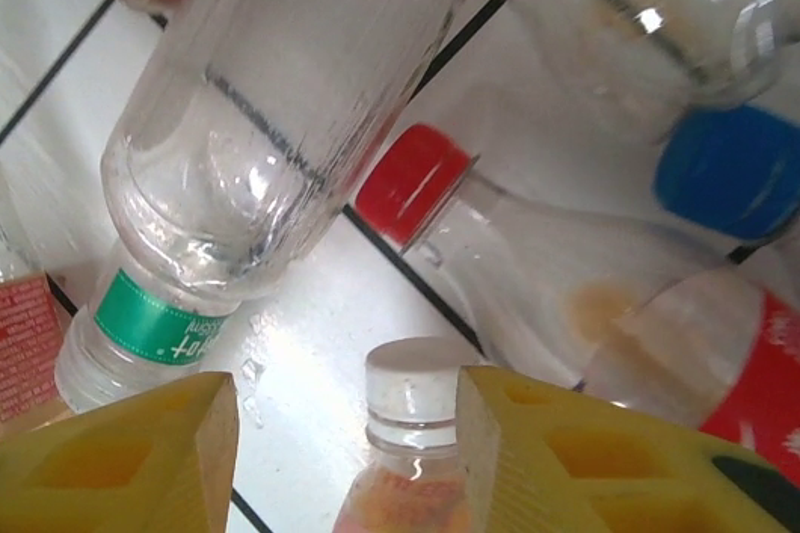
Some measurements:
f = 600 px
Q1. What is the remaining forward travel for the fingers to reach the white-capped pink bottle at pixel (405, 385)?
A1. Approx. 4.0 centimeters.

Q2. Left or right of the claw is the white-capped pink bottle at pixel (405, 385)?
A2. Right.

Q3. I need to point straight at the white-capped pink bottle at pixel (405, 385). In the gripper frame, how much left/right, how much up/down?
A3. Right by 1.6 centimeters, then down by 3.8 centimeters.

